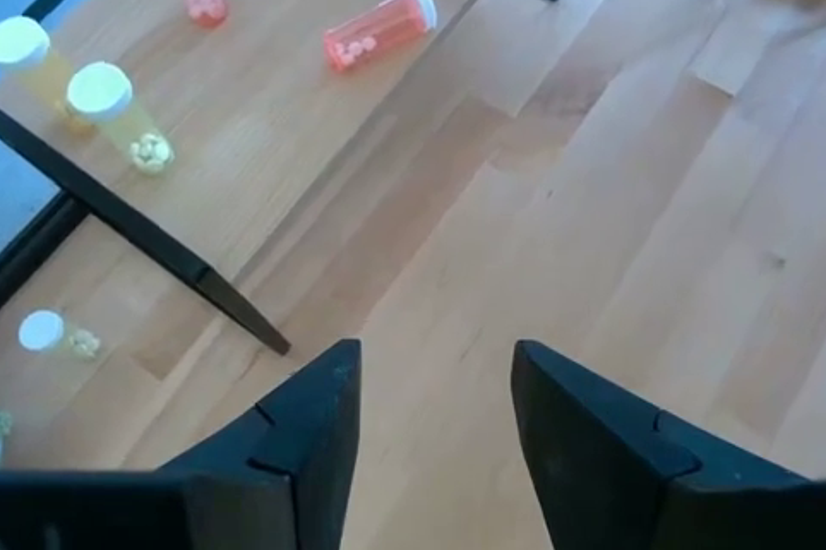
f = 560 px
Bucketing x into two bins where bin 0 is the right half, which does the yellowish bottle @ column 101, row 100 fall in, column 0 or column 1? Answer: column 1
Which side of the small pink bottle @ column 400, row 21 is the yellowish bottle @ column 101, row 100 not on, left or right? Answer: right
